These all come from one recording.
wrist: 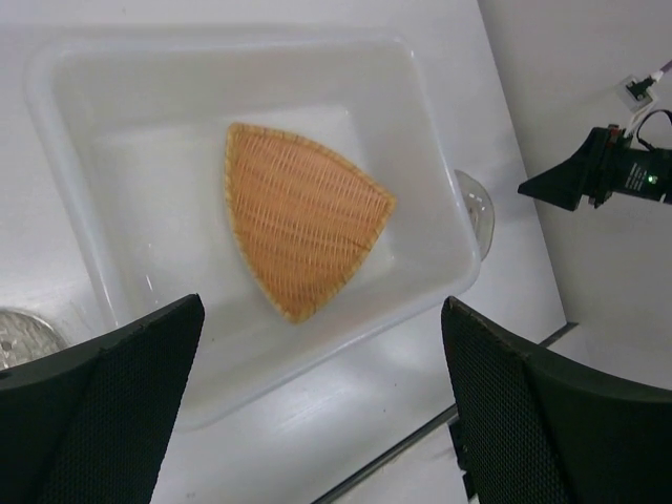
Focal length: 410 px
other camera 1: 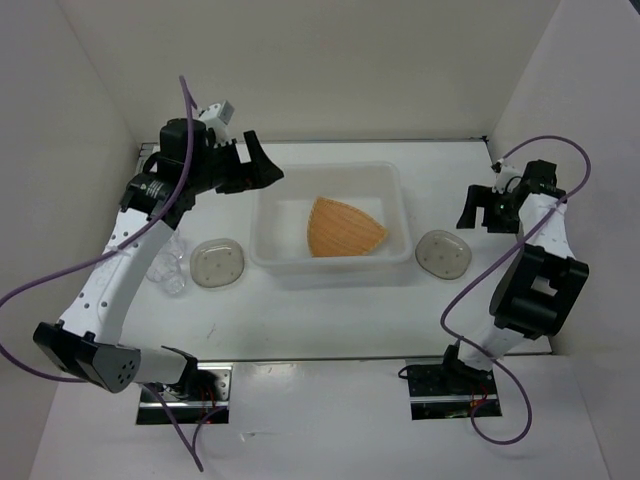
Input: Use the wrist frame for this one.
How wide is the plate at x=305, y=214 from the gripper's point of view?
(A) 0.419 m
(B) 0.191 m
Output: (B) 0.191 m
